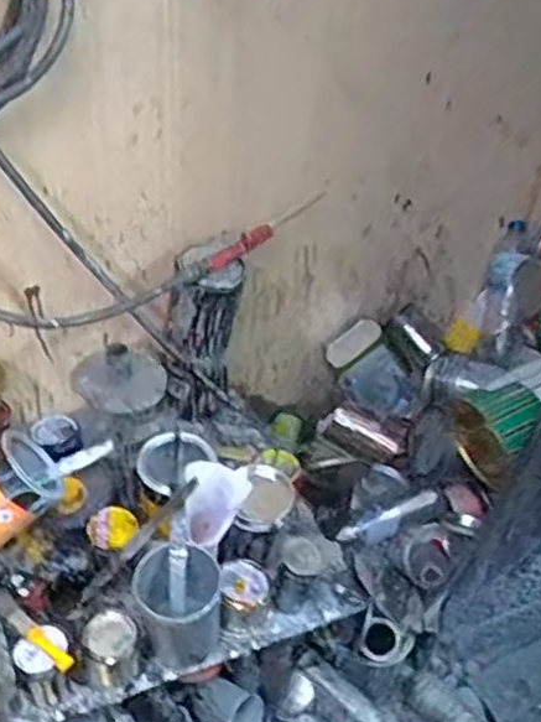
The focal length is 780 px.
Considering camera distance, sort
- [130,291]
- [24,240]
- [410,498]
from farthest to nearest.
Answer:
[410,498]
[130,291]
[24,240]

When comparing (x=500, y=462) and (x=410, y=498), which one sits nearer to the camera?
(x=500, y=462)

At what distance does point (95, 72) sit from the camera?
3.193ft

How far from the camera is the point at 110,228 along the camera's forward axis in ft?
3.715

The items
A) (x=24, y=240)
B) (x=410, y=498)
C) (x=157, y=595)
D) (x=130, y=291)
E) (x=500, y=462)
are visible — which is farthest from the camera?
(x=410, y=498)

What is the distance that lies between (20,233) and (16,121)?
155 mm

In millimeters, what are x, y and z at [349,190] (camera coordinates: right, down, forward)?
(126, -273, 1299)

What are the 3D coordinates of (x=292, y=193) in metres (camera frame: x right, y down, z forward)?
(0.035, -0.273, 1.321)

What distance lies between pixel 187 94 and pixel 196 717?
939 mm

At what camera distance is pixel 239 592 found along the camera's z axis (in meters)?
0.992

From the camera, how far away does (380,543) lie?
1456 millimetres

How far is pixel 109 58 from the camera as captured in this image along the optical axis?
966 millimetres

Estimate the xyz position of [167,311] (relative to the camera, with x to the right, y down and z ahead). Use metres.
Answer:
(-0.151, -0.071, 1.144)

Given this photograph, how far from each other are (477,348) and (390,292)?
212 mm

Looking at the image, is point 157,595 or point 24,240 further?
point 24,240

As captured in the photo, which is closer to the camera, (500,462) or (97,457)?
(97,457)

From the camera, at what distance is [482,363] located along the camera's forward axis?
5.074 ft

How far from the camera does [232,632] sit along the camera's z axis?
39.69 inches

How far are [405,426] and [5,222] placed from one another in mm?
818

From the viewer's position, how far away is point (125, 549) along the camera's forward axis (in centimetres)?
95.1

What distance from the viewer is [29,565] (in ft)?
3.518

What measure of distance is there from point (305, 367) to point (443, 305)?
307 millimetres

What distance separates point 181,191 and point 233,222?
122 millimetres
